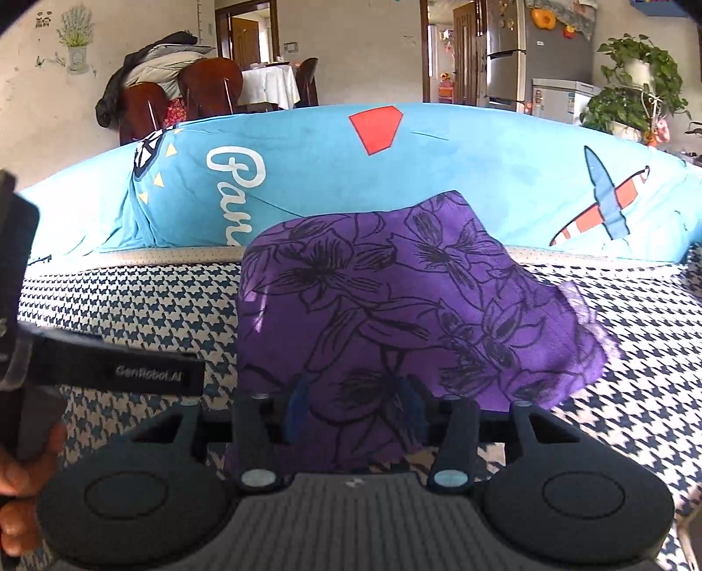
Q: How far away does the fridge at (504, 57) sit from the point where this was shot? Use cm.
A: 160.0
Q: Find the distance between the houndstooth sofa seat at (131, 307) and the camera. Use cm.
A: 32.1
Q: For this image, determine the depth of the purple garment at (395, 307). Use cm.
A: 22.6
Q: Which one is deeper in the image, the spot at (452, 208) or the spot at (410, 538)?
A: spot at (452, 208)
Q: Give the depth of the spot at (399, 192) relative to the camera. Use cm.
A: 35.4
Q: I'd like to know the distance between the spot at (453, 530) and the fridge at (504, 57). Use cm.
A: 255.2
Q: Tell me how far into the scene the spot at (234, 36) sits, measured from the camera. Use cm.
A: 303.6
